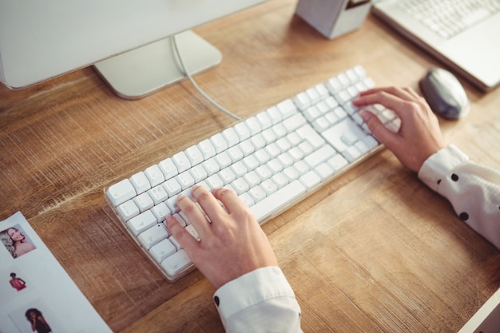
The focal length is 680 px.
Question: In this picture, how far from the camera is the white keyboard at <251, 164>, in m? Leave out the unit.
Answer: 0.965

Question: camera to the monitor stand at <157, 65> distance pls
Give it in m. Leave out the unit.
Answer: 1.076

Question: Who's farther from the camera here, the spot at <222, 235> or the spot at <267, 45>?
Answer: spot at <267, 45>

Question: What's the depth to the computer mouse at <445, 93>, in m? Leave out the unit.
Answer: 1.165

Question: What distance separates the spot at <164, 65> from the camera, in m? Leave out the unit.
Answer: 1.082

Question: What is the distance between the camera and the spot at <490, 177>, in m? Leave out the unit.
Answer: 1.035

